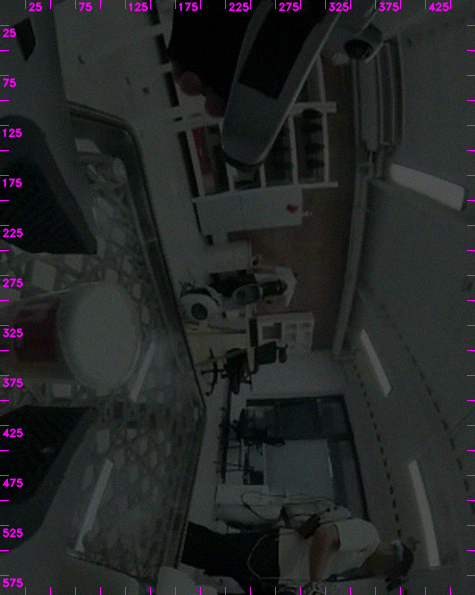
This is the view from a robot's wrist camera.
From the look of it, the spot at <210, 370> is 3.1m from the camera.
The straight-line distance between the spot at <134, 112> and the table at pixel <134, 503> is 2.3m.
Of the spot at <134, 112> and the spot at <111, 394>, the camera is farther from the spot at <134, 112>.
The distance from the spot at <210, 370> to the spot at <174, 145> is 2.9m.
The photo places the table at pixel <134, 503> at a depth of 0.2m.
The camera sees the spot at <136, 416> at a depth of 0.3m.
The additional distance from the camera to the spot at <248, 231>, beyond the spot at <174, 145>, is 1.4m.
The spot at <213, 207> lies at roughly 3.3m from the camera.
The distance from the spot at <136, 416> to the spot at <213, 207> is 3.4m.
